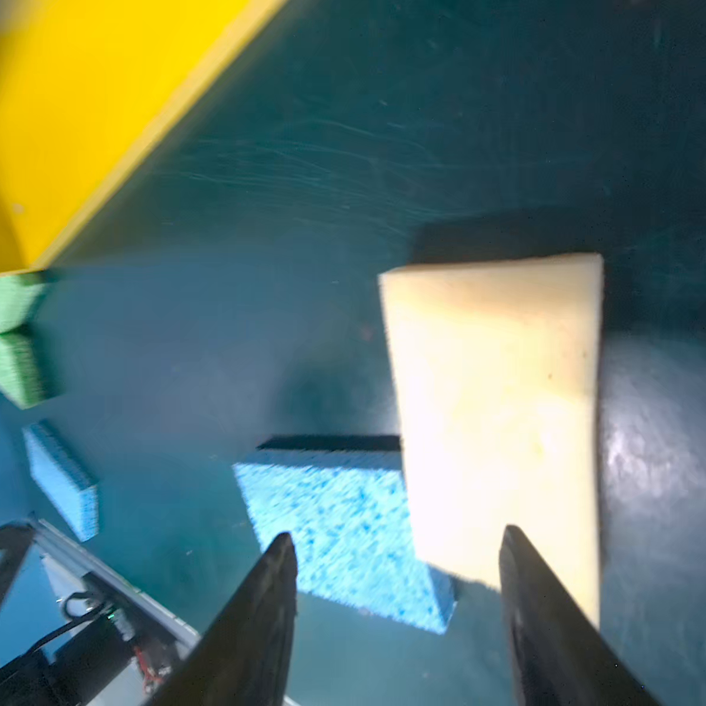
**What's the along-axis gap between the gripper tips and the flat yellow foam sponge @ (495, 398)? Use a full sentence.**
Ignoring sideways offset, the flat yellow foam sponge @ (495, 398) is ahead of the fingertips along the approach axis by 42 mm.

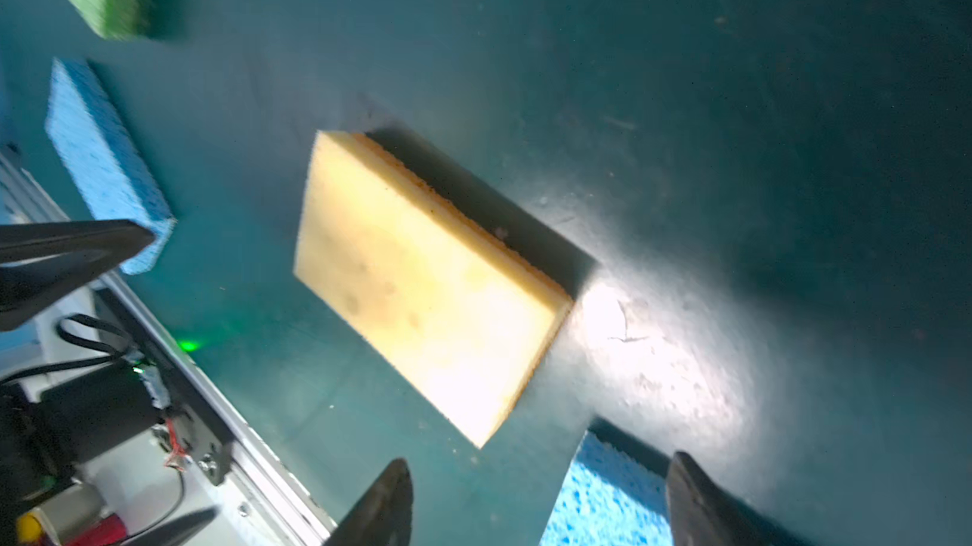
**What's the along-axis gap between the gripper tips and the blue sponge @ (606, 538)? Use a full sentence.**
Ignoring sideways offset, the blue sponge @ (606, 538) is ahead of the fingertips along the approach axis by 26 mm.

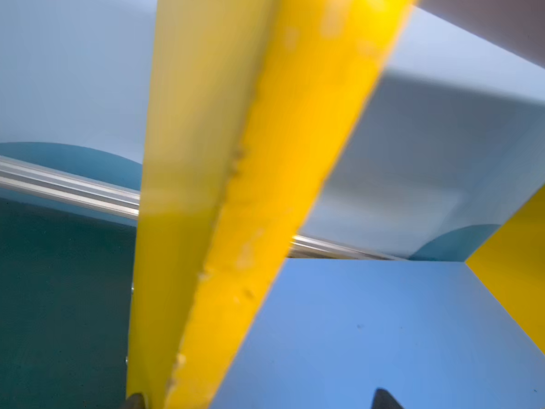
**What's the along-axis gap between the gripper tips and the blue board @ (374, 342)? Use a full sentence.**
Ignoring sideways offset, the blue board @ (374, 342) is ahead of the fingertips along the approach axis by 172 mm.

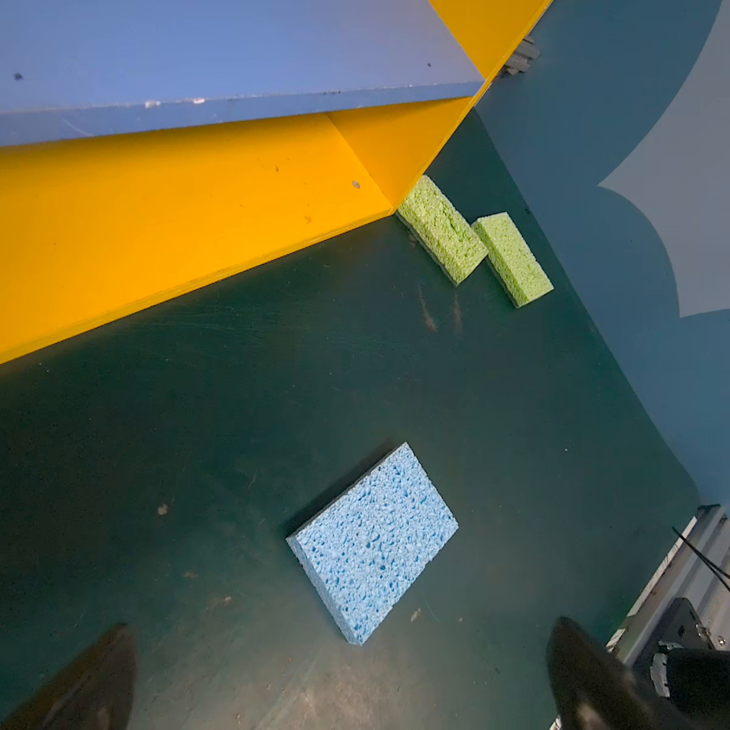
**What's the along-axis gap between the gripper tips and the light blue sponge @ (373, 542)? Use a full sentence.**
Ignoring sideways offset, the light blue sponge @ (373, 542) is ahead of the fingertips along the approach axis by 149 mm.

